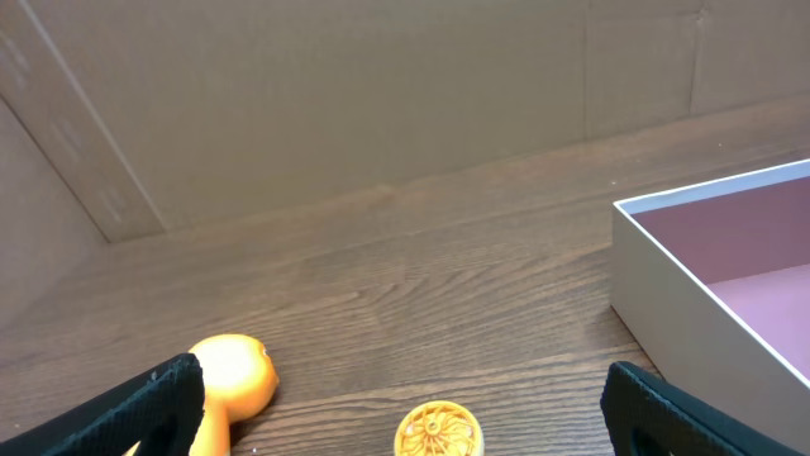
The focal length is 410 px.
- What is the Euclidean distance from the gripper fingertips to the yellow disc at (x=439, y=428)?
[a] 0.25m
[b] 0.16m
- b
